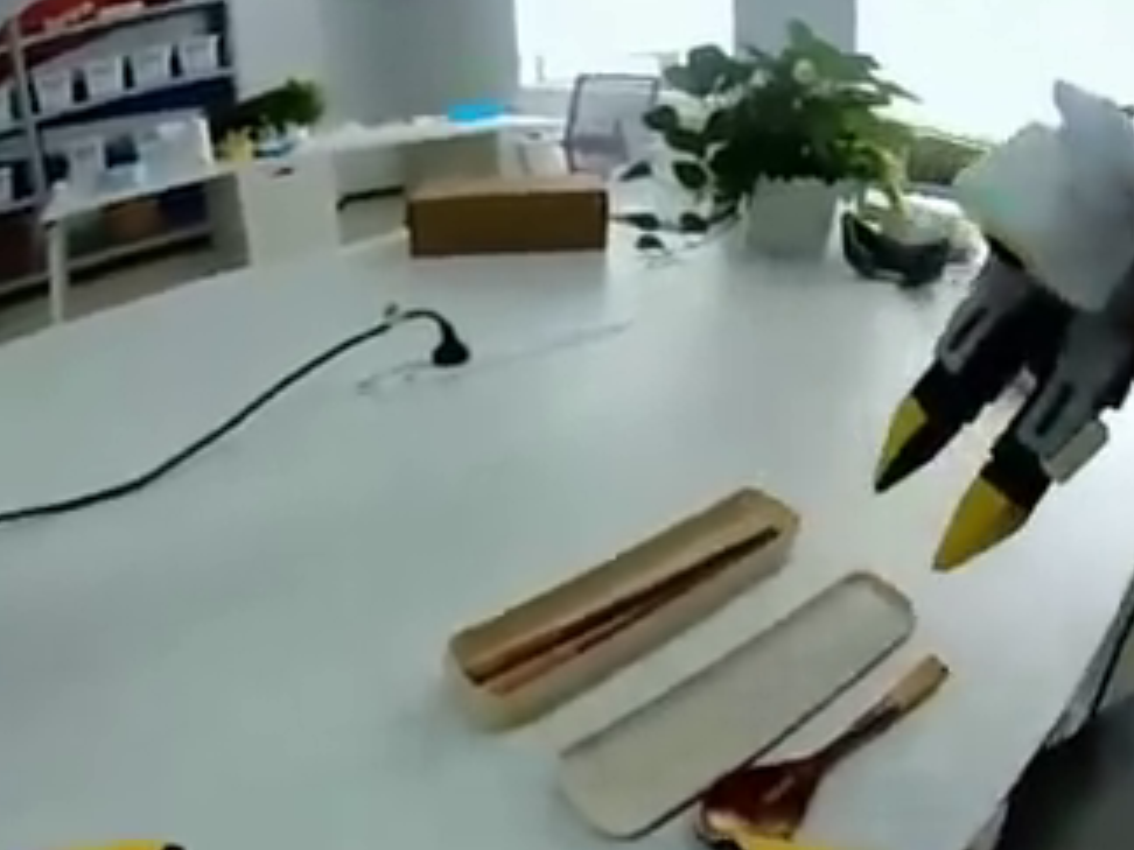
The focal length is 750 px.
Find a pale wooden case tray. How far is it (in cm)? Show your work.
Position in the image: (617, 603)
Opposite edges: (606, 564), (649, 649)
Span in the image = sqrt((649 - 606)^2 + (649 - 564)^2) = 95 px
True span: about 5.2 cm
Depth = focal length * true span / span in the image = 750 * 5.2 / 95 = 41.1 cm
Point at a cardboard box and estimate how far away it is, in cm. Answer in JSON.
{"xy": [505, 215], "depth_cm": 99.3}
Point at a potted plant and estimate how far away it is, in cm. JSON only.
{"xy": [785, 120], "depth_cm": 86.8}
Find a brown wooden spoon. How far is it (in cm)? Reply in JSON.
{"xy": [813, 764], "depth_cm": 30.2}
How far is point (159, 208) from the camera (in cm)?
429.8
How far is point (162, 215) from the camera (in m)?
4.322
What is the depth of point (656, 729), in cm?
33.4
